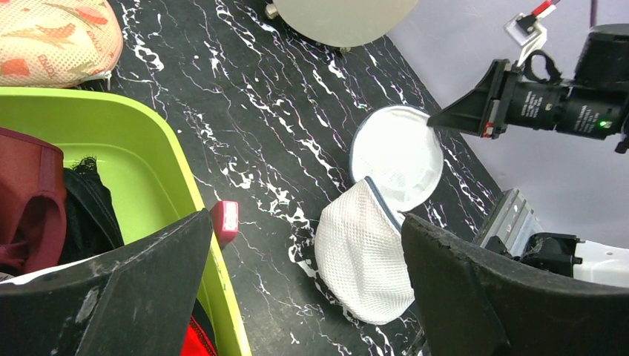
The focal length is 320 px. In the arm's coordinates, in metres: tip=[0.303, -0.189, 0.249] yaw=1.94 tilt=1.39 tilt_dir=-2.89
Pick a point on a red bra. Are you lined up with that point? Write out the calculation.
Red bra: at (31, 159)
Spot straight below the gripper: (188, 289)
Gap right in the image ≈ -0.136 m
Gap up in the image ≈ 0.056 m
Image right, in the arm's axes = (cos(yaw), sin(yaw)) = (cos(1.94), sin(1.94)) = (-0.361, 0.933)
Image up, in the arm's axes = (-sin(yaw), cos(yaw)) = (-0.933, -0.361)
Move = gap right × image right + gap up × image up = -0.136 × (-0.361, 0.933) + 0.056 × (-0.933, -0.361) = (-0.003, -0.147) m
Goal = tip + move = (0.303, -0.189) + (-0.003, -0.147) = (0.300, -0.336) m
Length of the move = √((-0.003)² + (-0.147)²) = 0.147 m
Lined up (within 0.02 m)? 0.147 ≥ 0.02, so no
